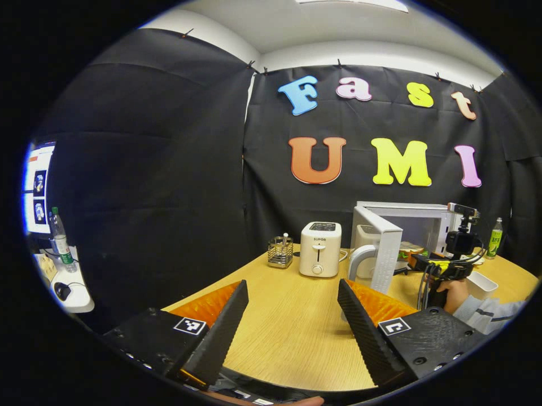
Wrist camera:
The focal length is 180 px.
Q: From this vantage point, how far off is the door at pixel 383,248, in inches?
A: 7.6 inches
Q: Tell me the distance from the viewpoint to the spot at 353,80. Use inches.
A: 32.8 inches
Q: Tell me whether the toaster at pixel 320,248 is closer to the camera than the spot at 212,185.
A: yes
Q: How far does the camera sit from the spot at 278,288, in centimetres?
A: 44.9 centimetres
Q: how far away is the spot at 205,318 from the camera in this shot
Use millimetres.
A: 81 millimetres
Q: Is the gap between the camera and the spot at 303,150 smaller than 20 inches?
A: no
